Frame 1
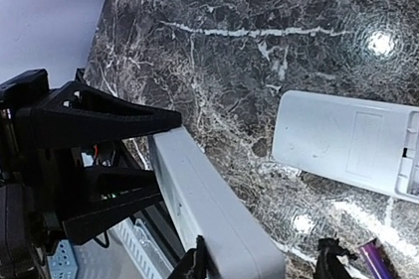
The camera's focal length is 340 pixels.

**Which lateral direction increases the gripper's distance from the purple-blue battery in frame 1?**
left

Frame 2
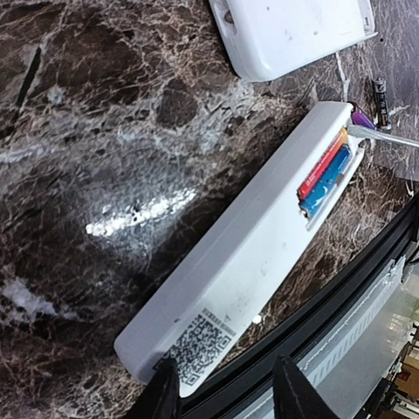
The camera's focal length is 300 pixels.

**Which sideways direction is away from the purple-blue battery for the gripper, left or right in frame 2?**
left

